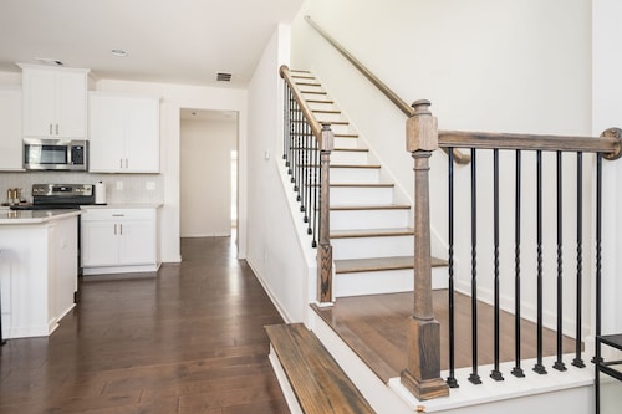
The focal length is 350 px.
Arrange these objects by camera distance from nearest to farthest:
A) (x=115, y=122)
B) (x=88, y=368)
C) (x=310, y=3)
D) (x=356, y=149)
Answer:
(x=88, y=368), (x=356, y=149), (x=115, y=122), (x=310, y=3)

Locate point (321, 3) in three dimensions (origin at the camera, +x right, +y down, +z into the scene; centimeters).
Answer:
(14, -302, 494)

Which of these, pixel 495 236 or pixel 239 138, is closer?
pixel 495 236

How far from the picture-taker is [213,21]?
311 centimetres

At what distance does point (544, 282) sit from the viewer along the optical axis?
6.48 feet

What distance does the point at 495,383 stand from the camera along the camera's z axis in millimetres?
1399

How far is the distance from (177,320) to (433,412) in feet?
7.61

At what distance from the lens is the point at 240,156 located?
539 centimetres

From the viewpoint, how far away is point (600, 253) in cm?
153

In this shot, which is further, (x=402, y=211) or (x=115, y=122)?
(x=115, y=122)

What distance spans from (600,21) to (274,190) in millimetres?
2480

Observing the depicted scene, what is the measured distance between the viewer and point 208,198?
802cm

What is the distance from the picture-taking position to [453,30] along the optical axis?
2.41 metres

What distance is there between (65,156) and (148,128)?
1117mm

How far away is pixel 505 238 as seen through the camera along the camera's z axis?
84.2 inches

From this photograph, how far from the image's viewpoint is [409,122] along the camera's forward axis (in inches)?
49.2

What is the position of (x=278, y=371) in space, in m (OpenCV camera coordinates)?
(-0.21, 0.97, 2.13)

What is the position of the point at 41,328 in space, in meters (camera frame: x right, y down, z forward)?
(-2.09, 0.94, 2.57)

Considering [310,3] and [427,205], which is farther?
[310,3]

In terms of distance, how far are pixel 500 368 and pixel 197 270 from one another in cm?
398

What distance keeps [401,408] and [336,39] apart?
4243mm

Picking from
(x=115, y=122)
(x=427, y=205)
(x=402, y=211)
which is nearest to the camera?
(x=427, y=205)

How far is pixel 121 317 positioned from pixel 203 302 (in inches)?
29.1
